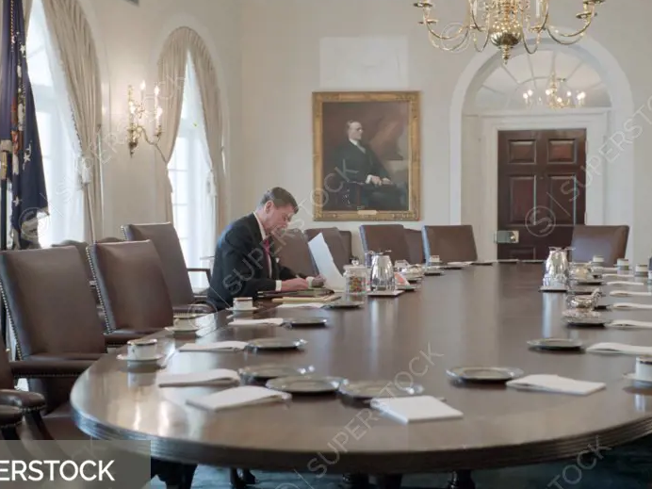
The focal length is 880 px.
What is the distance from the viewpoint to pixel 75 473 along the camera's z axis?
2338 mm

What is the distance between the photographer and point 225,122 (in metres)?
9.24

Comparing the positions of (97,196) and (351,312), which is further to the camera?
(97,196)

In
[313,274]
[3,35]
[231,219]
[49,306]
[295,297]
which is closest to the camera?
[49,306]

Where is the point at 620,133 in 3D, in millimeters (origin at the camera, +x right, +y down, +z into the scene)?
(3133, -1184, 9242)

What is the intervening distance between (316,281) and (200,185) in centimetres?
474

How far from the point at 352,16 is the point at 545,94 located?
2.34 m

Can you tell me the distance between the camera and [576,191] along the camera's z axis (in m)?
10.1

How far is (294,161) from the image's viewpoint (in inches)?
384

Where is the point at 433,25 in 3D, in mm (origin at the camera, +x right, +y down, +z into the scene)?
(1177, -2380, 9563)

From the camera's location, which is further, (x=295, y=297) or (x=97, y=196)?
(x=97, y=196)

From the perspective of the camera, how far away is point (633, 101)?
9.09 metres

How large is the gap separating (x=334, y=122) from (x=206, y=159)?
160 cm

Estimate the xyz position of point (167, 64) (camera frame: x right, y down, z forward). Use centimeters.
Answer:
(-140, -159, 785)

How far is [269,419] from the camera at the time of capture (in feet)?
5.69

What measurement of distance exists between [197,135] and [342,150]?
165cm

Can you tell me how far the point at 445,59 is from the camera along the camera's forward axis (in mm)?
9510

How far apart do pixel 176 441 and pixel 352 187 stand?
8140 mm

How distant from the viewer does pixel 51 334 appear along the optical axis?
10.2 feet

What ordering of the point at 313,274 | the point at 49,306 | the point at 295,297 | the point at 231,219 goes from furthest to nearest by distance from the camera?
the point at 231,219 → the point at 313,274 → the point at 295,297 → the point at 49,306

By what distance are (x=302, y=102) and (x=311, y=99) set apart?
106 millimetres

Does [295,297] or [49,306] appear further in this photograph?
[295,297]

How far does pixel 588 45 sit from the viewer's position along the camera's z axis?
917 centimetres
